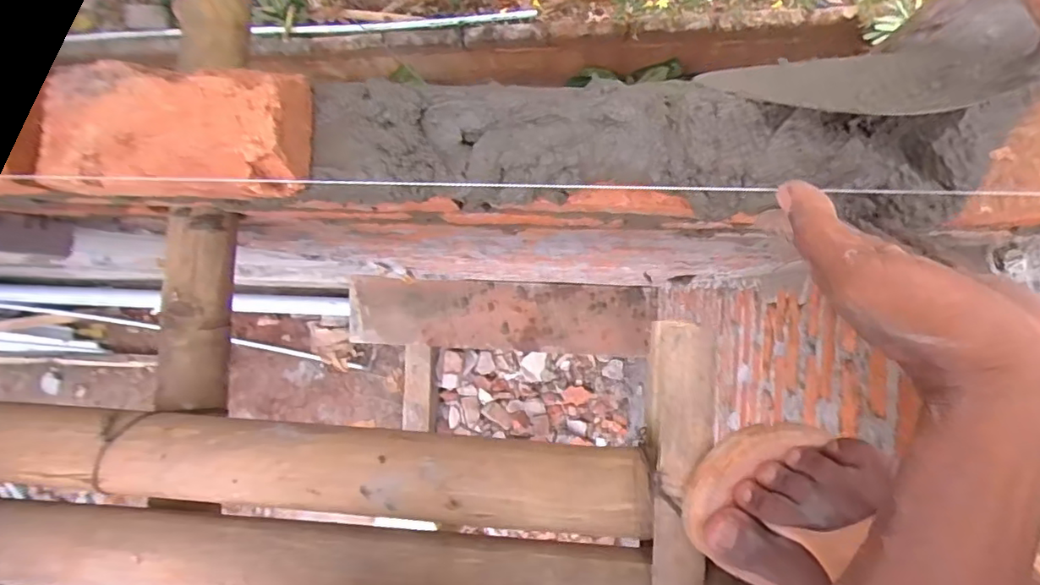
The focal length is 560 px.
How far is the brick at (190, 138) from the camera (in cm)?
36.5
